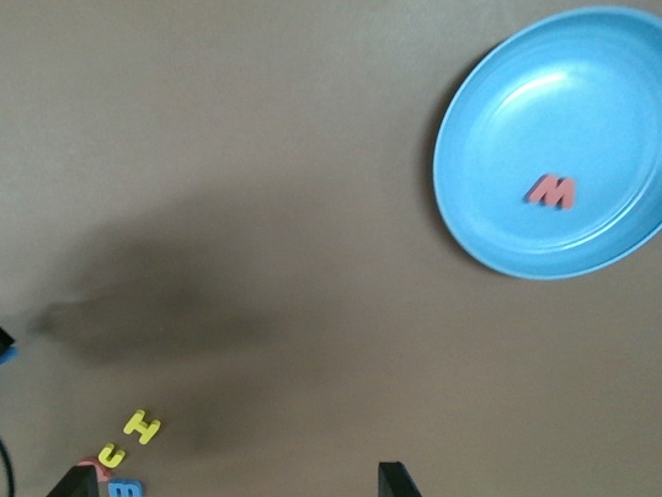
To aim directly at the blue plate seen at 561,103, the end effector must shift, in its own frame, up.
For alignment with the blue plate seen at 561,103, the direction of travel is right.
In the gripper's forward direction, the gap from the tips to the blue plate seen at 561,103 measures 22.0 centimetres.
